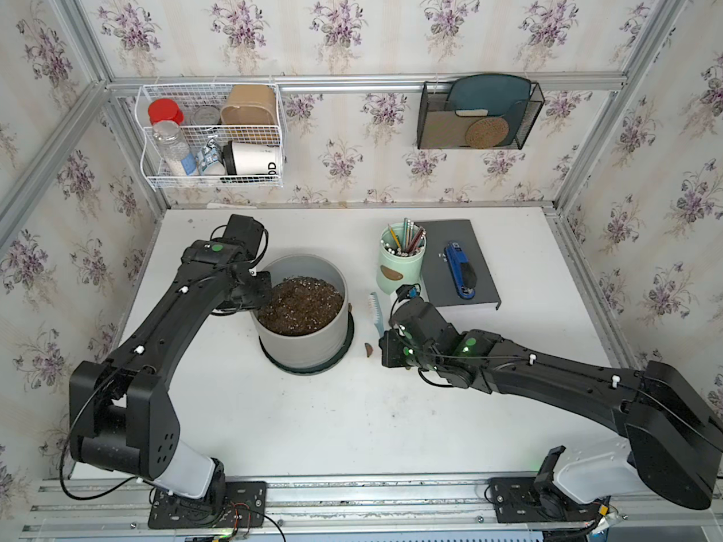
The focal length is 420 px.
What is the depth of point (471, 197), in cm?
126.8
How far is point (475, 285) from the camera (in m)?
0.96
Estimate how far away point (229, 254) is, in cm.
59.3
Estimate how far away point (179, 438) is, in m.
0.49
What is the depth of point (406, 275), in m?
0.98
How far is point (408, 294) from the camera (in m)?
0.77
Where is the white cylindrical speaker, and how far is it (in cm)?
(238, 158), 93.2 cm
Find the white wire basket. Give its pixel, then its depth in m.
(192, 139), 0.958 m
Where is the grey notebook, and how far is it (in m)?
(456, 273), 1.010 m
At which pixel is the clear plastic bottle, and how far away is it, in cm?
(171, 144), 87.2 cm
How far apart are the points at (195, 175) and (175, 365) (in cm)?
57.6
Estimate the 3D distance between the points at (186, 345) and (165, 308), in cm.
5.1
